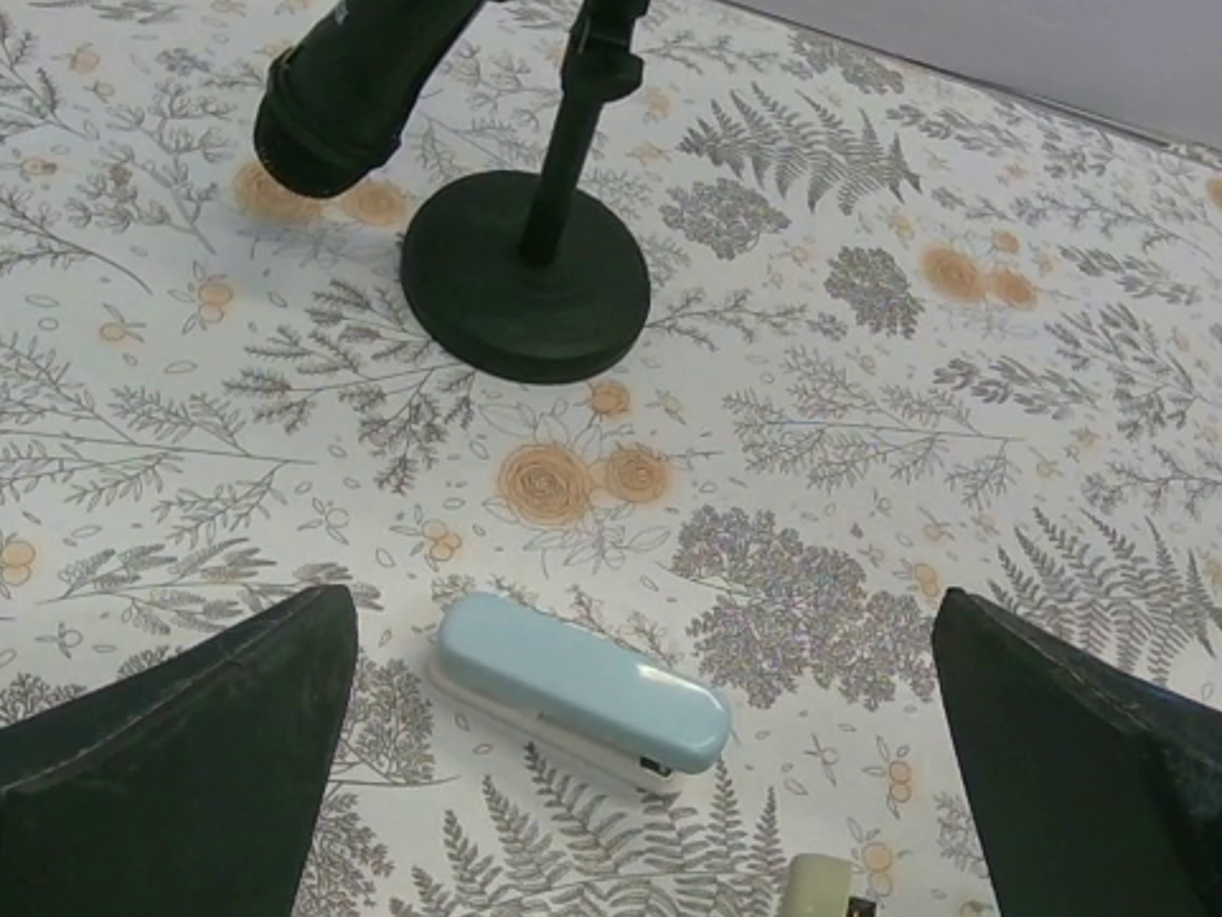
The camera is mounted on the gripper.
The object referred to as the light blue bar stapler at (x=509, y=661) is roughly 0.10m long.
Seen from the camera, the light blue bar stapler at (x=509, y=661) lies at a depth of 0.33m.
